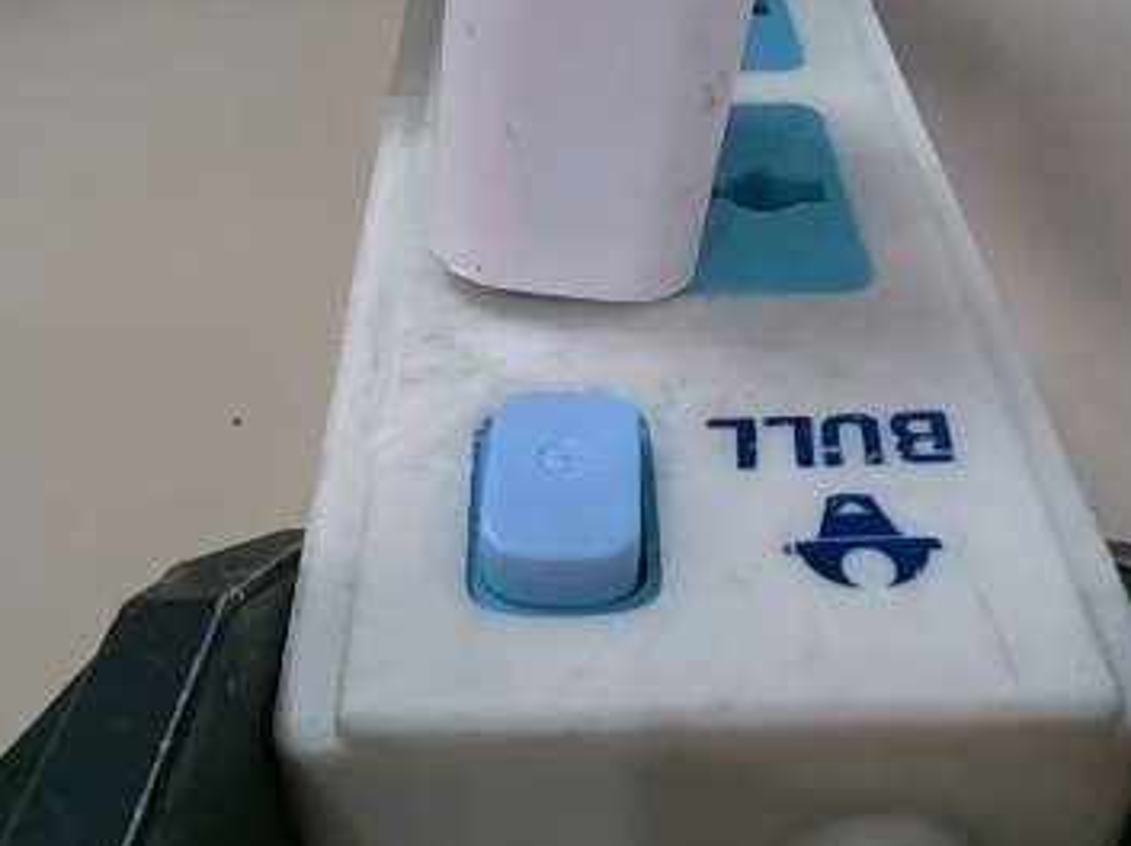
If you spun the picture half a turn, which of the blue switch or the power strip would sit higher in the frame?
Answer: the power strip
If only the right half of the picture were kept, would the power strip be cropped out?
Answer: no
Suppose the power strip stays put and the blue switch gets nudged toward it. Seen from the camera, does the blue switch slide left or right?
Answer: right
